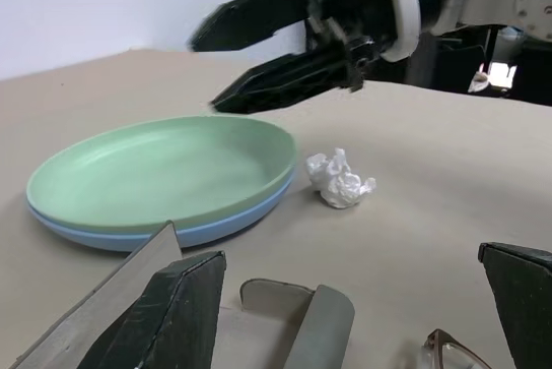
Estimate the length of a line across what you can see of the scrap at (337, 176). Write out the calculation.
Real span ≈ 3.3 cm
Endpoints: (320, 194), (349, 165)
Span in the image = √((349 − 320)² + (194 − 165)²) = 41 px
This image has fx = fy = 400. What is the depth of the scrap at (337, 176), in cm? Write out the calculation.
Distance = focal length × real span ÷ span in the image = 400 × 3.3 ÷ 41 = 32.2 cm
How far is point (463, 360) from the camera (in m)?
0.183
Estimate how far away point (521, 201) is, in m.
0.310
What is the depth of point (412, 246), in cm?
25.8
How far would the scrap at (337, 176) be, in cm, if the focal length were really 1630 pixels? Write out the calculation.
Distance = focal length × real span ÷ span in the image = 1630 × 3.3 ÷ 41 = 131.2 cm
